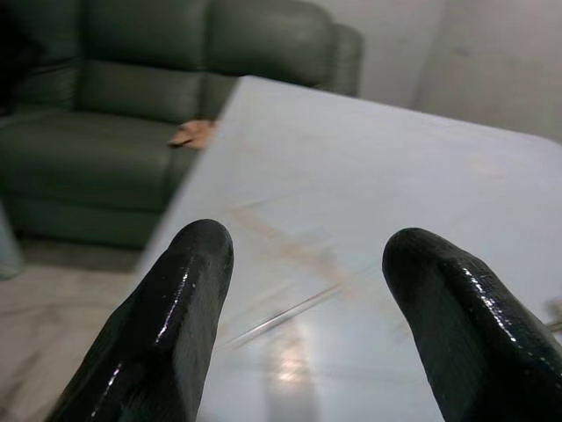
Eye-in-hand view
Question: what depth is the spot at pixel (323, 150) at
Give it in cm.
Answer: About 46.9 cm.

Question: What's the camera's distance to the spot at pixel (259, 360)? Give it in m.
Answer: About 0.169 m.

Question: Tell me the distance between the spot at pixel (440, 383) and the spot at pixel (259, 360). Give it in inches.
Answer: About 4.3 in.

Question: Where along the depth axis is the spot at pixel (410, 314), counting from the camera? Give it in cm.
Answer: About 9.0 cm.

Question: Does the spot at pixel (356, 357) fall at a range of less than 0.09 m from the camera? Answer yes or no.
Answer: No.

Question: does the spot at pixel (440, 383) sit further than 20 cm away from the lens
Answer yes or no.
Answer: No.

